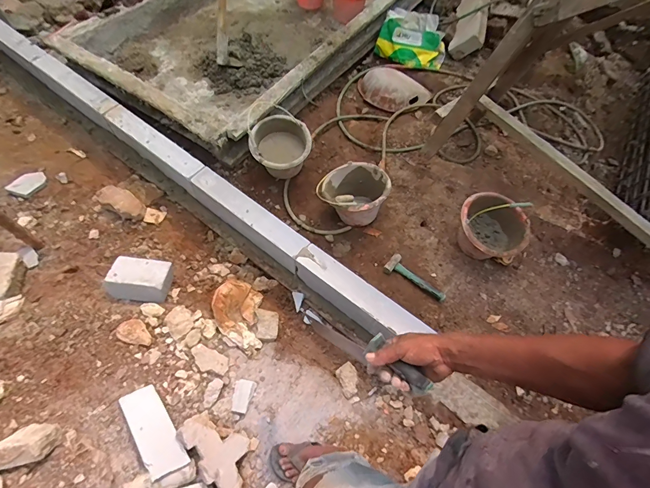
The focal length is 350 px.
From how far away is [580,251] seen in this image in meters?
1.76

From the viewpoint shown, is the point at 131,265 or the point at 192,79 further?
the point at 192,79

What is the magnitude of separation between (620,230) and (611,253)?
0.13 metres

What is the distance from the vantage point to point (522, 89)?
2.32m

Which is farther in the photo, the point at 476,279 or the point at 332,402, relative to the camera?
the point at 476,279

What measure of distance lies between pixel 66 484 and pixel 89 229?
3.645ft

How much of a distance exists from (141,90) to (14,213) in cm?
86.0

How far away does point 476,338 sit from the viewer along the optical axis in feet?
1.68

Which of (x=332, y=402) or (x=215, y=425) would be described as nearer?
(x=215, y=425)

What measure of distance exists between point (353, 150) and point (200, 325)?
1.27 meters

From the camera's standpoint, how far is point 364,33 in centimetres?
252.8

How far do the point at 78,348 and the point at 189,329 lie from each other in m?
0.35

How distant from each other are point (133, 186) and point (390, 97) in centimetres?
157.9

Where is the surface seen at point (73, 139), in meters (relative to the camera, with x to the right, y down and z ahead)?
(-1.455, -0.603, 2.035)

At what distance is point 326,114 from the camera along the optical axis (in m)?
2.30

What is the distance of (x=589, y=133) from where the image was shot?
89.61 inches

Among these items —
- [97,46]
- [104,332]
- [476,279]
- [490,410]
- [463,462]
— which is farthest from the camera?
[97,46]

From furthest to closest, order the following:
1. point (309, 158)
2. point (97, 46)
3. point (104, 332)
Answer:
point (97, 46) → point (309, 158) → point (104, 332)

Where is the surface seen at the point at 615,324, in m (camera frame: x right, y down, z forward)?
(1.332, 0.368, 1.608)

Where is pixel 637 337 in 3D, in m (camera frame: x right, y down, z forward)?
(1.416, 0.424, 1.590)

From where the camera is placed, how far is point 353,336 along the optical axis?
4.892ft

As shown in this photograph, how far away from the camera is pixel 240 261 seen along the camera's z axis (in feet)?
5.40

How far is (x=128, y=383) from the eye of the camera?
45.23 inches
